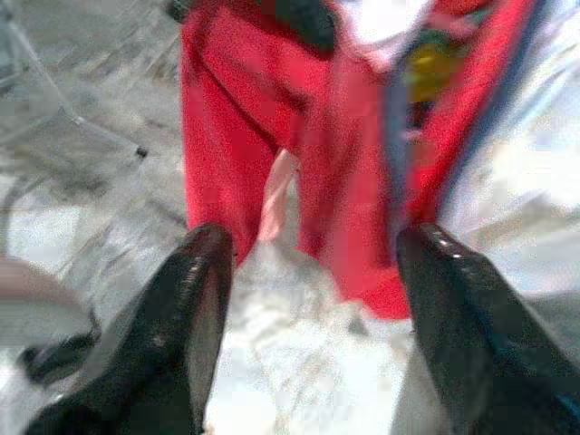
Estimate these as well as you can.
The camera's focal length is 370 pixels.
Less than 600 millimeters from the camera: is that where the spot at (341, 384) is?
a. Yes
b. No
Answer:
b.
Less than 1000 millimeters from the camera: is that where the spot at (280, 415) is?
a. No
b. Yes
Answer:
b.
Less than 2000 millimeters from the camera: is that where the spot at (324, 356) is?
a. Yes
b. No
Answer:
a.
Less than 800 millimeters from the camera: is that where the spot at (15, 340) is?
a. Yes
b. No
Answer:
a.
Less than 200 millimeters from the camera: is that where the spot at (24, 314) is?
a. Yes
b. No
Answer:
b.
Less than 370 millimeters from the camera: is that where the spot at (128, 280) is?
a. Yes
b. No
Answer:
b.
